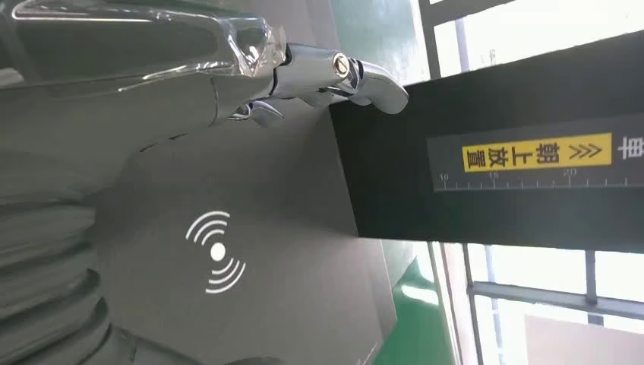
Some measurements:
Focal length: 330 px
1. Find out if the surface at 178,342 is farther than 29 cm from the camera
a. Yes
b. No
b
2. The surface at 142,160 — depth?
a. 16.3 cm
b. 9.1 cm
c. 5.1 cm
a
